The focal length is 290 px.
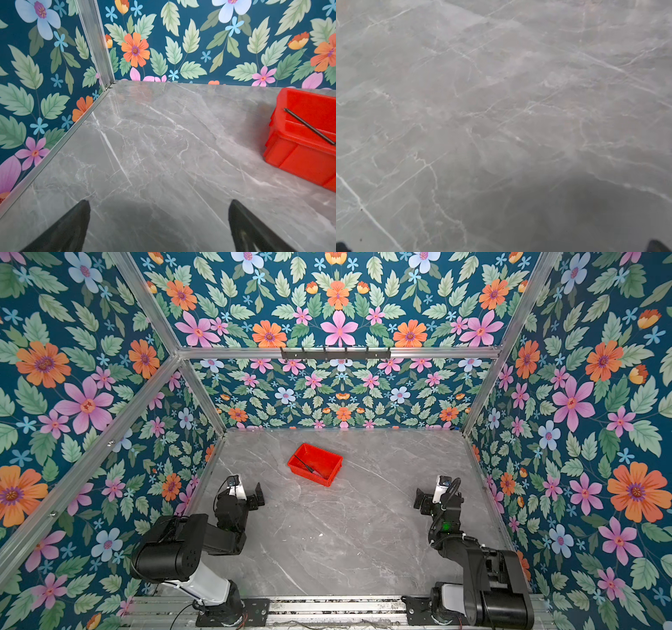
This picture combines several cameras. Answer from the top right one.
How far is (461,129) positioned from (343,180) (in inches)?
3.64

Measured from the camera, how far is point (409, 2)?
324mm

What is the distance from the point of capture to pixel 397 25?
0.986 feet

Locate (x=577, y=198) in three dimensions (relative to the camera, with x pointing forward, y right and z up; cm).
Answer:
(19.4, 4.6, -4.2)

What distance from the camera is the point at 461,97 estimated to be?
24.2cm

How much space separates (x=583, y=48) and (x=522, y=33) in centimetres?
6.0

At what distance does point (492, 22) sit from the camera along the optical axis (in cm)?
29.4

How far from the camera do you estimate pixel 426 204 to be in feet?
0.643

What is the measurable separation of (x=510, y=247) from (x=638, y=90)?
15.0 cm

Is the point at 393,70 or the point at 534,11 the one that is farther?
the point at 534,11

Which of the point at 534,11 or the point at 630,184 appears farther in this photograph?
the point at 534,11

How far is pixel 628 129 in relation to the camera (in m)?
0.219

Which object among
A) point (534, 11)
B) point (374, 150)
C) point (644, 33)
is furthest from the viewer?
point (534, 11)

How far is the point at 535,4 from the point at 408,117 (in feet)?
0.577

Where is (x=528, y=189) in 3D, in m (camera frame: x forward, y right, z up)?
(0.199, 0.016, -0.038)

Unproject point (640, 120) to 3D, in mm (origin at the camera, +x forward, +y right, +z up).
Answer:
(223, 99, 5)

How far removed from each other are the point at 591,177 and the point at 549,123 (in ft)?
0.155

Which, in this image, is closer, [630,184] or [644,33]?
[630,184]

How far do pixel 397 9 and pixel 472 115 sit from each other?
17.4 centimetres

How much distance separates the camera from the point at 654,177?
0.200 m

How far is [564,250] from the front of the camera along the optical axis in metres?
0.179

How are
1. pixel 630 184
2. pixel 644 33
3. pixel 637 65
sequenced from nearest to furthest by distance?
pixel 630 184
pixel 637 65
pixel 644 33

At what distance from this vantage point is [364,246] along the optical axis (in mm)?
184
